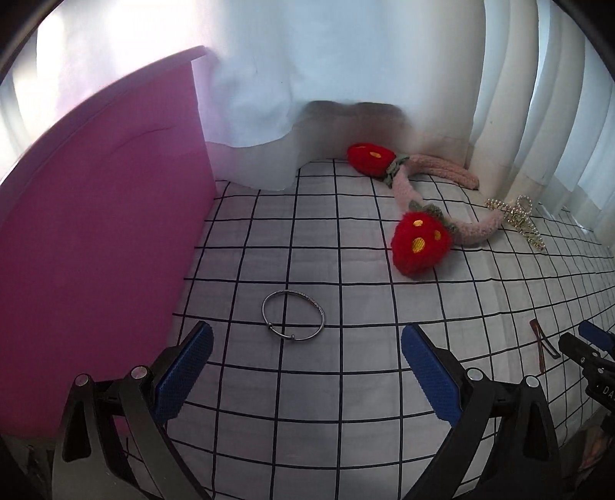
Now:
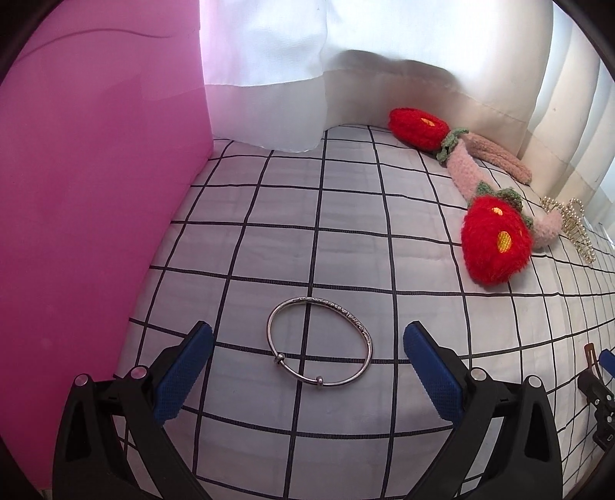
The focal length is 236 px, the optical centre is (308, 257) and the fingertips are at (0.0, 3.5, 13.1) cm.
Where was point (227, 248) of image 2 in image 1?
[234, 263]
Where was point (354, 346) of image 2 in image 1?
[314, 317]
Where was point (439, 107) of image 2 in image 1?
[389, 137]
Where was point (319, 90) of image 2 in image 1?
[289, 143]
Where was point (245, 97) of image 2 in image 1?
[236, 155]
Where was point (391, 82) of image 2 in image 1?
[348, 123]
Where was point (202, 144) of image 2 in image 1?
[209, 189]
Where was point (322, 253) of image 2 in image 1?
[294, 263]
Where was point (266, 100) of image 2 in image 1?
[251, 157]
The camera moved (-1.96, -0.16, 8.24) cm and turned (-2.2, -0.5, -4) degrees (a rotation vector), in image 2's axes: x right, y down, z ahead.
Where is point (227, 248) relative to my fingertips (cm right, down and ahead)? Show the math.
In image 1: (234, 263)
Lens distortion: small
Without the rotation = (234, 263) rotated by (2.2, 0.5, 4) degrees = (236, 249)
Disparity in x = 236 - 227 = 9 px, too small to triangulate
Depth by eye ≈ 14.2 cm
Right of the camera = (x - centre x) · depth / focal length = (227 - 308) · 14.2 / 236 = -4.9 cm
Down from the camera = (y - centre y) · depth / focal length = (248 - 257) · 14.2 / 236 = -0.5 cm
Offset = (right, down, depth) - fingertips = (-4.9, -0.5, 14.2) - (0.0, 3.5, 13.1) = (-4.9, -4.0, 1.1) cm
If I closed now, would that point be between the fingertips? no
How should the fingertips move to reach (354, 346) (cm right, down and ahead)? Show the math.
In image 1: (314, 317)
Lens distortion: small
Without the rotation = (314, 317) rotated by (2.2, 0.5, 4) degrees = (312, 308)
Disparity in x = 312 - 354 = -42 px
Pixels from centre = 312 - 308 = 4 px
Depth = (focal length · move right - pixels from centre · move ahead) / disparity = (236 · (-1.96) - 4 · 8.24) / (-42) = (-462.56 - 32.96) / (-42) = -495.52 / (-42) = 11.8 cm
Right of the camera ≈ 2.5 cm
Down from the camera ≈ 4.8 cm
Offset = (right, down, depth) - fingertips = (2.5, 4.8, 11.8) - (0.0, 3.5, 13.1) = (2.5, 1.3, -1.3) cm
If I closed now, would that point be between the fingertips? maybe
